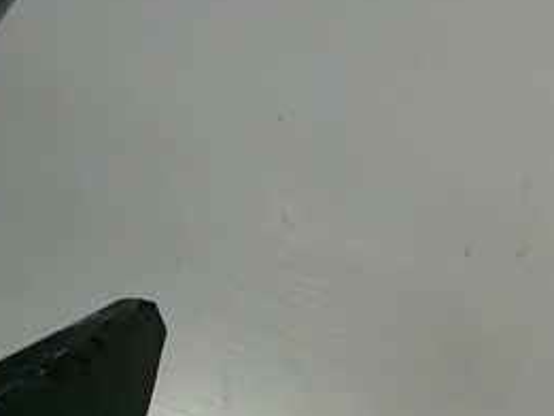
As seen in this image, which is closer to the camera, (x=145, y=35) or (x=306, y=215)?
(x=306, y=215)

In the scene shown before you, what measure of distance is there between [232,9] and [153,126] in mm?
82

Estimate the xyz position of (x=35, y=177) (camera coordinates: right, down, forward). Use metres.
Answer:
(-0.112, -0.014, 0.418)

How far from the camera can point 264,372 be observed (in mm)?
379

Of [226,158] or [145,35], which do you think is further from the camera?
[145,35]

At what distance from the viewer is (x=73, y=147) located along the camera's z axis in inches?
16.74

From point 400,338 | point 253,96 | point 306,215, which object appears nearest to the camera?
point 400,338

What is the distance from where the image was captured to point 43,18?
1.497ft

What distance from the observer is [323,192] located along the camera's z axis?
417 millimetres

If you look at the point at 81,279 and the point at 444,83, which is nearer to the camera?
the point at 81,279

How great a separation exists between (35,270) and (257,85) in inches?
5.59

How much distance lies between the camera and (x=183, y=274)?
39.8 cm

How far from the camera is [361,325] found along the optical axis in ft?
1.273

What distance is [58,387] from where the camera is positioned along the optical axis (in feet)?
0.380

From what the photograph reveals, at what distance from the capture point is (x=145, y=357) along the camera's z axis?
15.2 cm

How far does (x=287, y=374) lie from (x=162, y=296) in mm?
68

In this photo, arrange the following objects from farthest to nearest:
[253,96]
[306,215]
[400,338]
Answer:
[253,96] > [306,215] > [400,338]

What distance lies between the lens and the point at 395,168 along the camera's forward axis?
42.3 cm

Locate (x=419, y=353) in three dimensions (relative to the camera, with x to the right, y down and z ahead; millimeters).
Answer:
(67, 68, 383)

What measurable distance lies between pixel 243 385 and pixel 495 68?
21.9 centimetres

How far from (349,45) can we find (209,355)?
0.602 feet

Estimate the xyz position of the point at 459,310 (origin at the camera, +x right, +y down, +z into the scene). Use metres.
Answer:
(0.088, 0.049, 0.391)

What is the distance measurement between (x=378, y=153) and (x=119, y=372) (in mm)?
304
